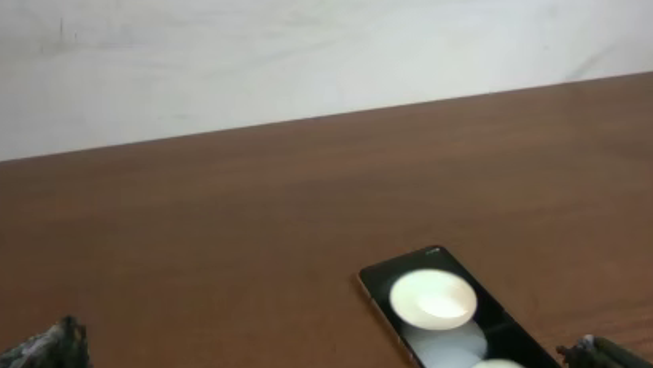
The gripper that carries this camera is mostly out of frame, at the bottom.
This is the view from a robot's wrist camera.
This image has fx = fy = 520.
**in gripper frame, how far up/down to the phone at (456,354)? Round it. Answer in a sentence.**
You'd move 15 cm down.

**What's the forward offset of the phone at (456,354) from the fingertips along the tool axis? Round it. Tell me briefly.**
The phone at (456,354): 15 cm.

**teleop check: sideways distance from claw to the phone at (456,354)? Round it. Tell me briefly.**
Probably 7 cm to the right.

